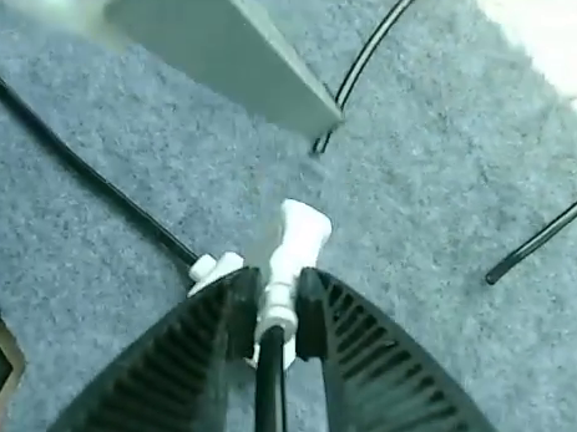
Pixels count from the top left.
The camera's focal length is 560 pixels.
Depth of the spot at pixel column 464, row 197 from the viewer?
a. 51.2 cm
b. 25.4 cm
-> b.
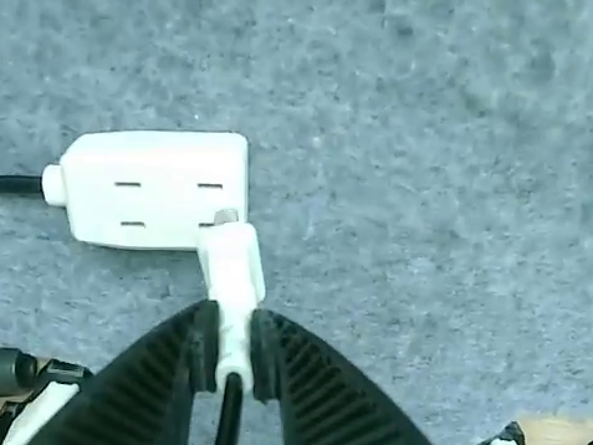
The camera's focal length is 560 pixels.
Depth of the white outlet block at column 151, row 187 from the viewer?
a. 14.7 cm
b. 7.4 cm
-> a.
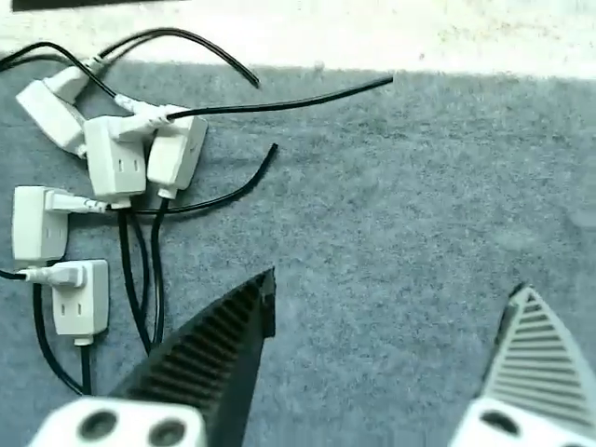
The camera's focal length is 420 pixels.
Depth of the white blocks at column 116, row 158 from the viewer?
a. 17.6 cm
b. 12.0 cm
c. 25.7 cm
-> c.
